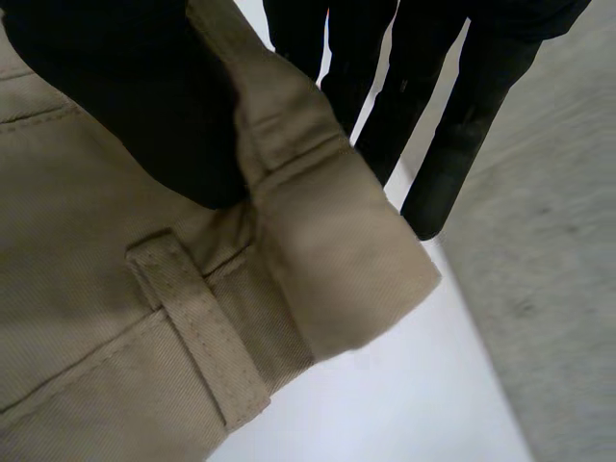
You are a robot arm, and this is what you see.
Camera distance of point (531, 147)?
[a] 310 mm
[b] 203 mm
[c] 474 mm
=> [c]
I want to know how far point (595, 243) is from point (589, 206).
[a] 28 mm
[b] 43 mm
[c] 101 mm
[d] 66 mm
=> [b]
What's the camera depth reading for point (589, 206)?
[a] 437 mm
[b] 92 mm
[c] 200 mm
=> [a]
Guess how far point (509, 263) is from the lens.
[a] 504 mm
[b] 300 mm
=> [a]
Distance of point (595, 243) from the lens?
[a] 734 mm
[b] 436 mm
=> [b]
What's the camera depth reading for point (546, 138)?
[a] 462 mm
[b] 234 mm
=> [a]
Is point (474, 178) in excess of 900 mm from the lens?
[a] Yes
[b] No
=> [b]
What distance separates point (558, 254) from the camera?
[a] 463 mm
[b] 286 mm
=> [a]
